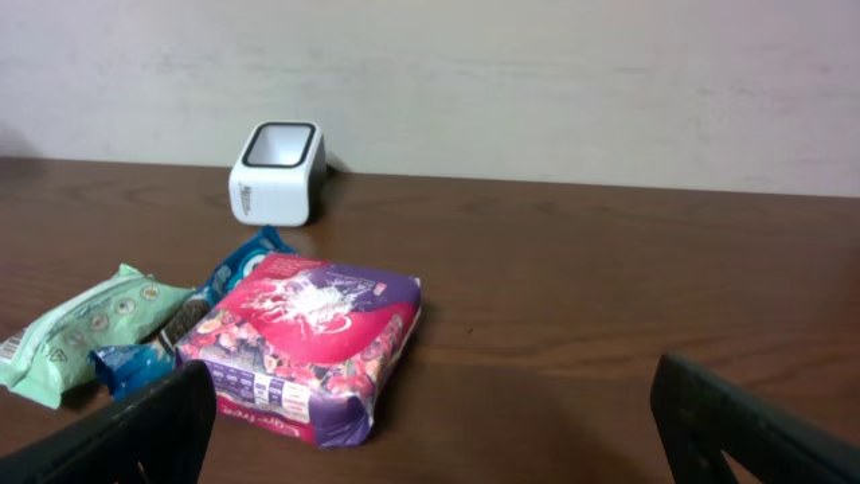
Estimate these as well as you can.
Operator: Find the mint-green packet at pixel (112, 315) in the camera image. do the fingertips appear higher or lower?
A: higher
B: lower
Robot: B: lower
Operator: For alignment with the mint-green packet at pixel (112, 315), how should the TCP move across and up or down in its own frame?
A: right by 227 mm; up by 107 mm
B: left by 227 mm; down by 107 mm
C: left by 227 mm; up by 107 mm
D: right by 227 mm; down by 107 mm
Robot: B: left by 227 mm; down by 107 mm
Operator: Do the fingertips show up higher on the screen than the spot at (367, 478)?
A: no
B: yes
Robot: B: yes
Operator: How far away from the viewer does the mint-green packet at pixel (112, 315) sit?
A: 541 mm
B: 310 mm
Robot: B: 310 mm
